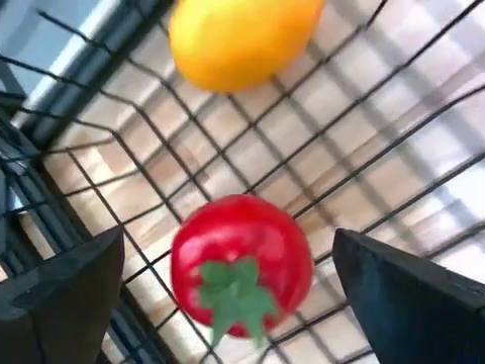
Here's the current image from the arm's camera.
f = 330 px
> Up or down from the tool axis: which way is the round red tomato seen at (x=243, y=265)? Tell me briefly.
It's down in the gripper's frame.
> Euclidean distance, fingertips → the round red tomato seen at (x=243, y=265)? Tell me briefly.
The gap is 3.4 centimetres.
